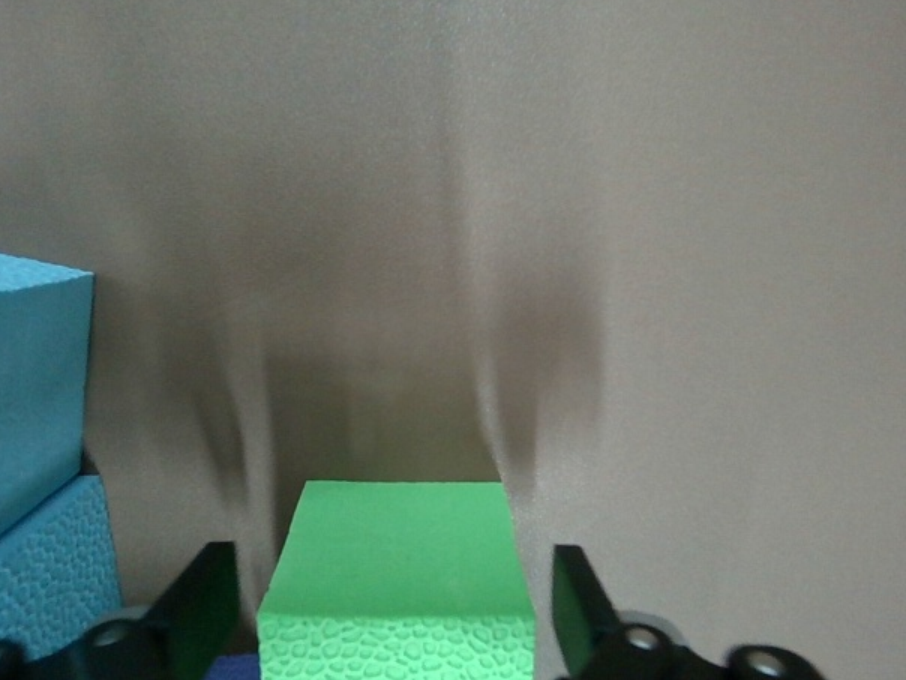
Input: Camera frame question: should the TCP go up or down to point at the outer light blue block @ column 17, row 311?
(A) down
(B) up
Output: (B) up
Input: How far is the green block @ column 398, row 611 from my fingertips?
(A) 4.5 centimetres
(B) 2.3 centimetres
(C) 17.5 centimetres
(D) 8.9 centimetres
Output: (A) 4.5 centimetres
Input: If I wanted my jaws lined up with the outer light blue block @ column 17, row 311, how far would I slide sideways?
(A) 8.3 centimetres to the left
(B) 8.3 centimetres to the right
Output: (A) 8.3 centimetres to the left
